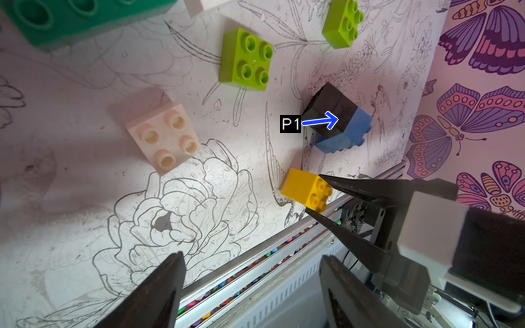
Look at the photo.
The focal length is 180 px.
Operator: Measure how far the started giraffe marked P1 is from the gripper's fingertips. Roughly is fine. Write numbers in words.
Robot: Six inches.
